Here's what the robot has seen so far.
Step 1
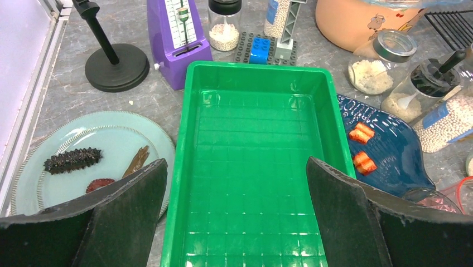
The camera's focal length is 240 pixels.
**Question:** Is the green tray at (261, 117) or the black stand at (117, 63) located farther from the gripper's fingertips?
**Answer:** The black stand.

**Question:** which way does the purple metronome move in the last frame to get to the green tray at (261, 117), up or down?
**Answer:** Down.

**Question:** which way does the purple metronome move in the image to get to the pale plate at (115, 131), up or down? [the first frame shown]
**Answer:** Down.

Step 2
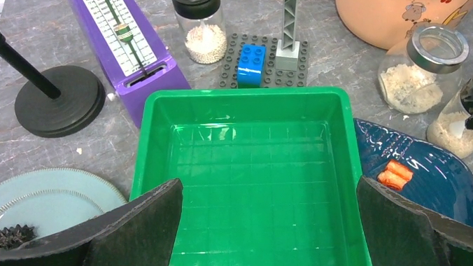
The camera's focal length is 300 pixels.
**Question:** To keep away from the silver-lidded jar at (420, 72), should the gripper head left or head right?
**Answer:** Left.

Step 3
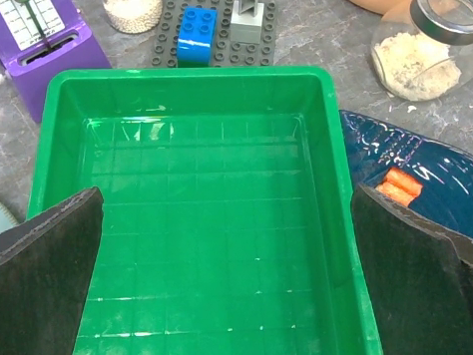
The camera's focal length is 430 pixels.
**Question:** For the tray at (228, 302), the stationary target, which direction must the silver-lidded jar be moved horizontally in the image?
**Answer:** Left.

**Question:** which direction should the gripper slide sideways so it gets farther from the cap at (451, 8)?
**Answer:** Left.

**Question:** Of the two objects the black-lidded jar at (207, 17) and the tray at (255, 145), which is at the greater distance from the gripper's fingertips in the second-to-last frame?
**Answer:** The black-lidded jar.

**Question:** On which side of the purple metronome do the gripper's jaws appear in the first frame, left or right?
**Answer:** Right.

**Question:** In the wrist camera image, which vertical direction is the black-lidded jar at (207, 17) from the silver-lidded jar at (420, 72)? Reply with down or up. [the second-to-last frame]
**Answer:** Up.

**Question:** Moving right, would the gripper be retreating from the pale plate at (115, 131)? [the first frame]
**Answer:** Yep.

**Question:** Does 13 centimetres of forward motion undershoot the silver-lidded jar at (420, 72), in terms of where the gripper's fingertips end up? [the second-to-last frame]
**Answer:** Yep.

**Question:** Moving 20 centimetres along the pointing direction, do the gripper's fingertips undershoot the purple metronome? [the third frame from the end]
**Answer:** Yep.

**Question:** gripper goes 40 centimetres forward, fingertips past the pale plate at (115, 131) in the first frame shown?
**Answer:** Yep.

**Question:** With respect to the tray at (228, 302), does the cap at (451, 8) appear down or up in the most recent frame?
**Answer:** Up.

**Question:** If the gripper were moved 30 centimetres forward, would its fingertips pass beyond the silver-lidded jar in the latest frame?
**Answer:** Yep.

